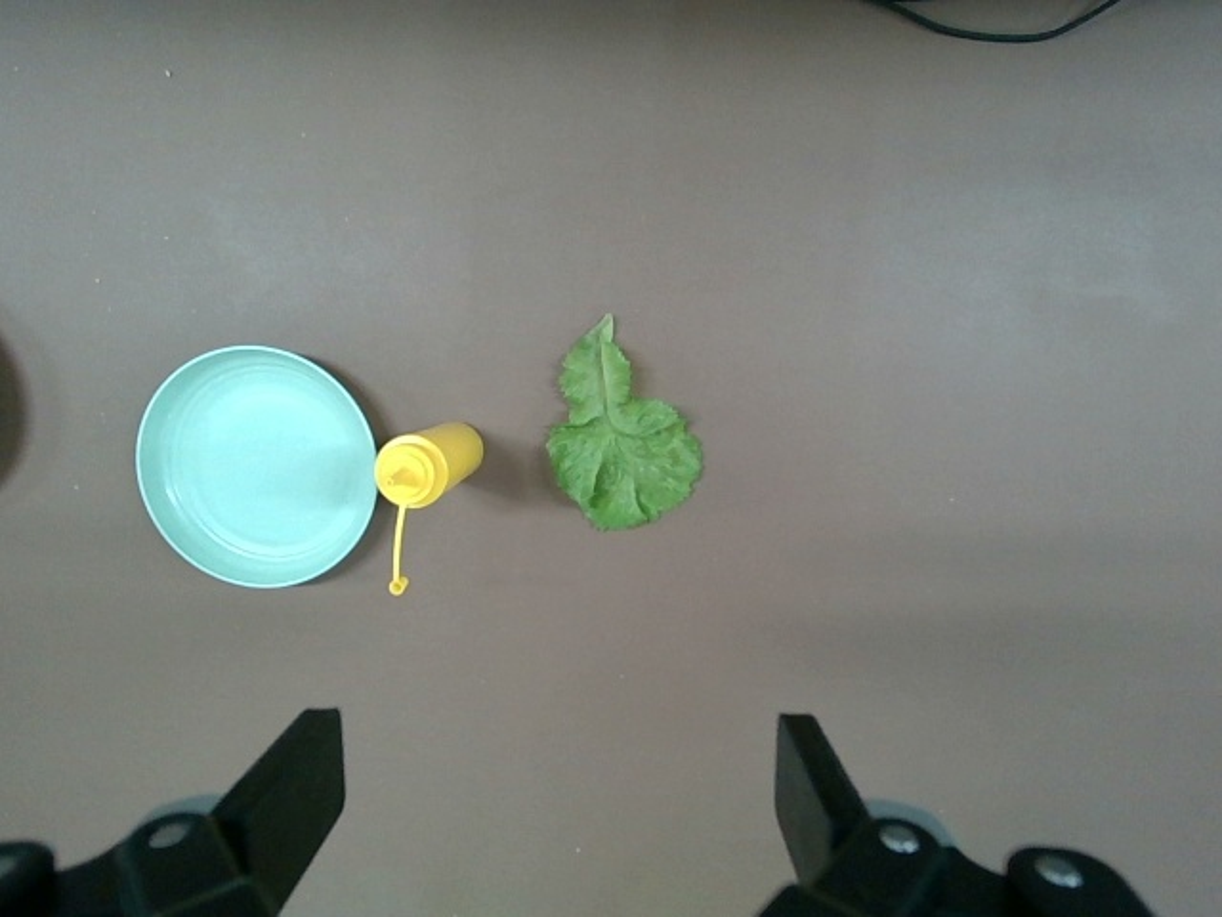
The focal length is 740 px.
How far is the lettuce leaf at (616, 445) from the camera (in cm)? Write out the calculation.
True size ~ 14.3 cm
Edge pixels: (562, 367), (663, 511)
Size in the image = sqrt((663 - 562)**2 + (511 - 367)**2) = 176 px
Depth = focal length * true size / size in the image = 740 * 14.3 / 176 = 60.1 cm
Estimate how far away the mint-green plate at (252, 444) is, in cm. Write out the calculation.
True size ~ 19.8 cm
Edge pixels: (255, 346), (255, 587)
Size in the image = 587 - 346 = 241 px
Depth = focal length * true size / size in the image = 740 * 19.8 / 241 = 60.8 cm
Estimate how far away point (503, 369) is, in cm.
60.2
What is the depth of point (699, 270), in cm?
58.7
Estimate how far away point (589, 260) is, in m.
0.59
